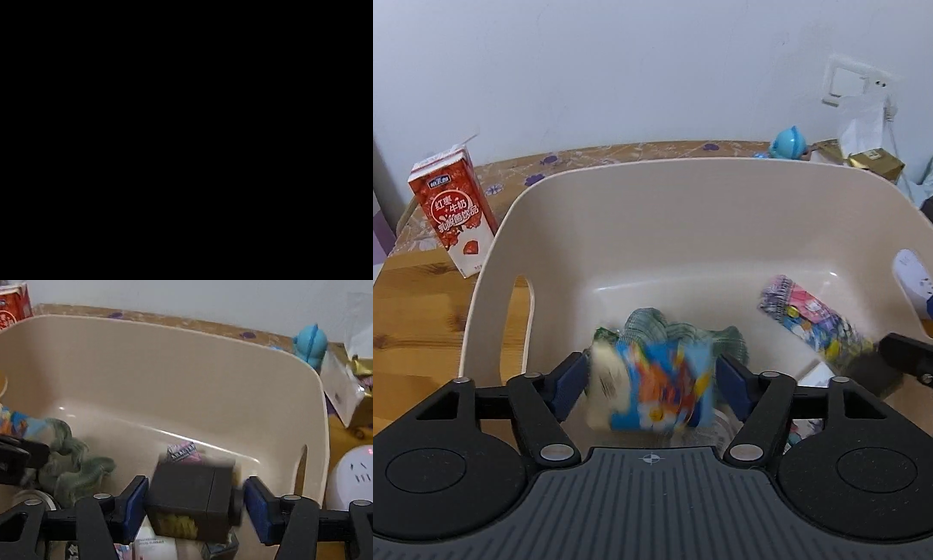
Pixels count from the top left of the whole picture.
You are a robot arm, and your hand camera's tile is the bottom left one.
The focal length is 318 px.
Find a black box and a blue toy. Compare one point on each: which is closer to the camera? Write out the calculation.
Black box: at (188, 501), depth ~ 12.1 cm
Blue toy: at (309, 344), depth ~ 39.5 cm
Compare the depths: 12.1 < 39.5
Closer to the camera: black box
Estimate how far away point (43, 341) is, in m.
0.30
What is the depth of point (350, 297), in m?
0.32
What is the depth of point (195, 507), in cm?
11.9
